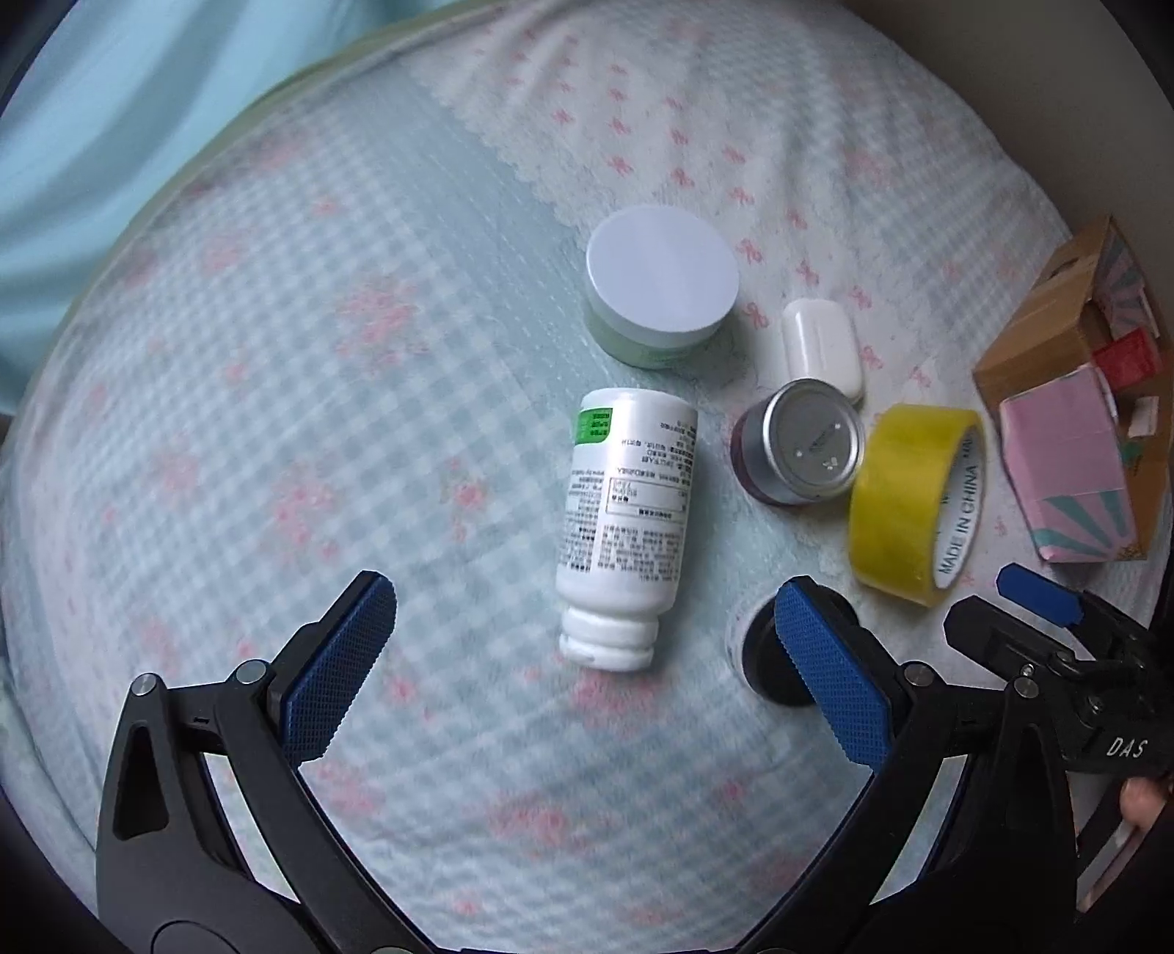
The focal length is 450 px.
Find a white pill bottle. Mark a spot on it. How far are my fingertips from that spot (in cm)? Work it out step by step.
Where the fingertips would meet: at (587, 567), depth ≈ 13.1 cm
White pill bottle: at (628, 522), depth ≈ 15.7 cm
Ahead = object depth − fingertip depth = 15.7 − 13.1 = 2.6 cm
Right of the fingertips ≈ 1.4 cm
Down from the fingertips ≈ -0.9 cm
Distance = √(ahead² + right² + down²) = √(2.6² + 1.4² + (-0.9)²) = 3.1 cm
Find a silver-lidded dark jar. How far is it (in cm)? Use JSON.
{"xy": [800, 445], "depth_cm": 17.3}
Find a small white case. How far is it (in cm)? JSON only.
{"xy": [822, 346], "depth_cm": 20.1}
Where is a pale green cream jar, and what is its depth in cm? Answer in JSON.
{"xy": [661, 283], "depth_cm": 17.8}
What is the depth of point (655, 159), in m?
0.234
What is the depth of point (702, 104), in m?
0.246
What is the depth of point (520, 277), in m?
0.217
